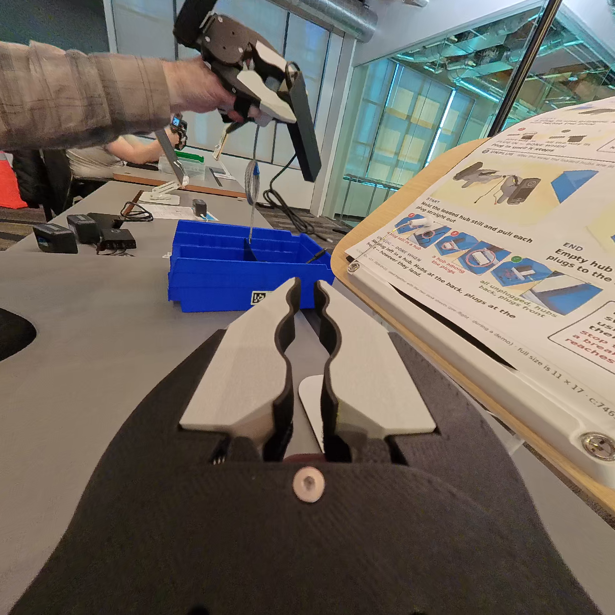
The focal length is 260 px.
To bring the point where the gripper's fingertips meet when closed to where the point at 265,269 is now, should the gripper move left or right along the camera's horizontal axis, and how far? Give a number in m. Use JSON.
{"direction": "left", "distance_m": 0.070}

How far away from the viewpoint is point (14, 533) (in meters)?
0.178

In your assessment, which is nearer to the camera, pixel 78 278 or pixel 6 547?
pixel 6 547

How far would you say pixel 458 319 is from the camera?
6.94 inches

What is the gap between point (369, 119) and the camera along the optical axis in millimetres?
4910

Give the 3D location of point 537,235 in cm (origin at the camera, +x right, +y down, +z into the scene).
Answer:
(17.6, -5.5, 19.8)

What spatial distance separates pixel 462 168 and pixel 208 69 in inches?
14.72

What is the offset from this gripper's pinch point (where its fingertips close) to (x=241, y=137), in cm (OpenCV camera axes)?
(-113.6, -289.5, 425.7)

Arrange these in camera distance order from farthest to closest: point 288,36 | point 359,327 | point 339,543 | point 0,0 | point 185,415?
point 288,36
point 0,0
point 359,327
point 185,415
point 339,543

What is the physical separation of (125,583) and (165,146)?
1.454 meters

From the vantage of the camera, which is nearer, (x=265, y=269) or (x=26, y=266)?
(x=265, y=269)

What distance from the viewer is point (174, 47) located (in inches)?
141.24

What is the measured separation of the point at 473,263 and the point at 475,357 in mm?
93

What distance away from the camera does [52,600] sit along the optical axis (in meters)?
0.040

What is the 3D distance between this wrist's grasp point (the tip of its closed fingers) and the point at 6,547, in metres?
0.267

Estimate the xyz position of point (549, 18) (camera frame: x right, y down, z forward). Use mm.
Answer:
(1044, -1247, 1113)

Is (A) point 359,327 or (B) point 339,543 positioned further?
(A) point 359,327

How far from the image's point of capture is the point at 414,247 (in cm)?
25.0

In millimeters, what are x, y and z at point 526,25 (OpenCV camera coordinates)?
(2509, -3223, 2952)

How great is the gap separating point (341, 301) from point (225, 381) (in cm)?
5.9

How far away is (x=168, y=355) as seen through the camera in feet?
1.133

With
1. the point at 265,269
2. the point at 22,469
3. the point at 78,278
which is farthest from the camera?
the point at 78,278

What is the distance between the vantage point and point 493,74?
4146mm

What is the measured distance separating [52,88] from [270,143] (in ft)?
16.759

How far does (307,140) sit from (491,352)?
43.5cm

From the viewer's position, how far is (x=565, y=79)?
11.297ft

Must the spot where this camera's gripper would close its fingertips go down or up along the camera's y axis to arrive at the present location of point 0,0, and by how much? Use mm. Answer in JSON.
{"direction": "up", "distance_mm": 2463}
